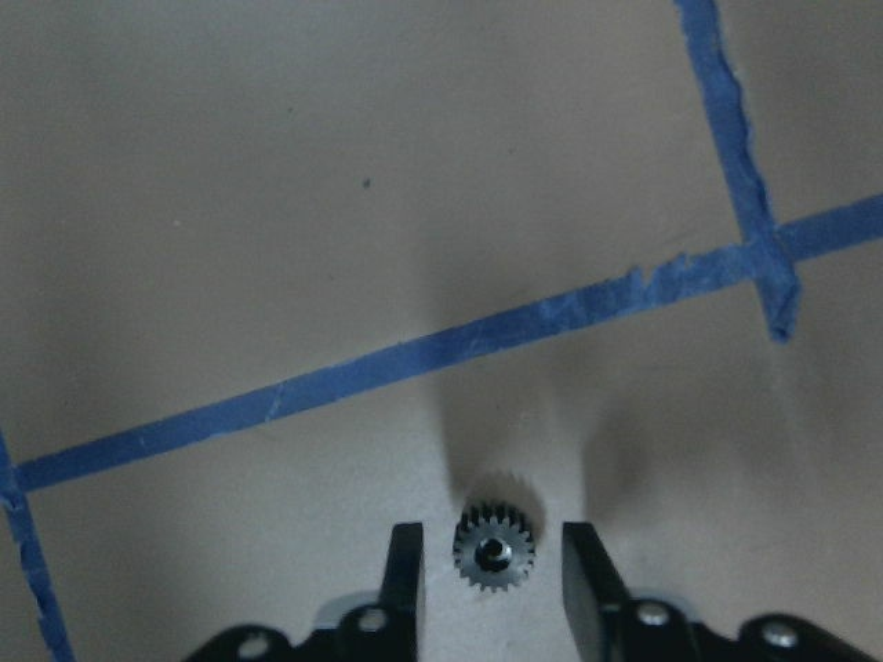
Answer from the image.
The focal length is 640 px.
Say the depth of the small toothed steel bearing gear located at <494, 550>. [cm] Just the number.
17.5

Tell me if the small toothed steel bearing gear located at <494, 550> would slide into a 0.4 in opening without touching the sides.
nope

